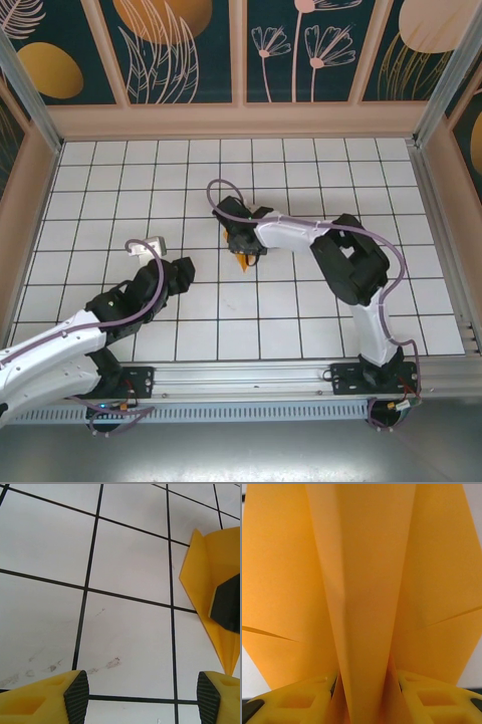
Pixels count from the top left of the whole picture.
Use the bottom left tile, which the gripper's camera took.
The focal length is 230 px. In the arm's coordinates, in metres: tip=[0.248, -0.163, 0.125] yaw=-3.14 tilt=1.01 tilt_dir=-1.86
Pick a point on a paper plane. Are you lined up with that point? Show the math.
Paper plane: pixel (206, 563)
Going straight down, the gripper lands at: (82, 699)
Gap right in the picture ≈ 0.149 m
Gap up in the picture ≈ 0.177 m
Picture right, in the arm's axes = (cos(yaw), sin(yaw)) = (cos(-3.14), sin(-3.14)) = (-1.000, -0.002)
Picture up, in the arm's axes = (-sin(yaw), cos(yaw)) = (0.002, -1.000)
Move = gap right × picture right + gap up × picture up = 0.149 × (-1.000, -0.002) + 0.177 × (0.002, -1.000) = (-0.149, -0.177) m
New position = tip + move = (0.248, -0.163) + (-0.149, -0.177) = (0.099, -0.340) m
Length of the move = √((-0.149)² + (-0.177)²) = 0.231 m
Lined up (within 0.02 m)? 0.231 ≥ 0.02, so no
